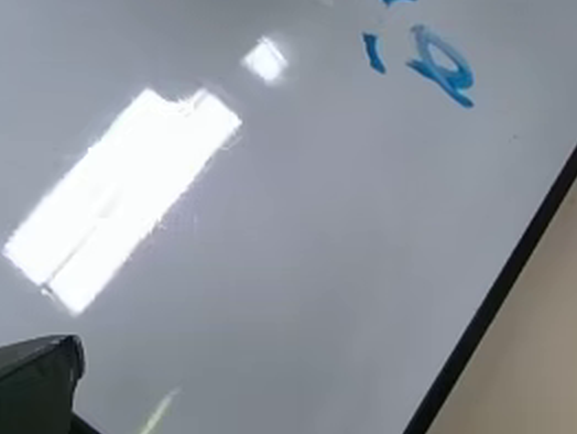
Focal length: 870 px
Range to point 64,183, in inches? 6.8 in
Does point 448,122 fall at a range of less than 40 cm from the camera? yes
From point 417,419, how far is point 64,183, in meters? 0.088 m
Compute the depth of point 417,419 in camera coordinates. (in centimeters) 18.2 cm
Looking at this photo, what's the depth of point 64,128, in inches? 6.9 in
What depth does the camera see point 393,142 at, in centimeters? 20.2 cm
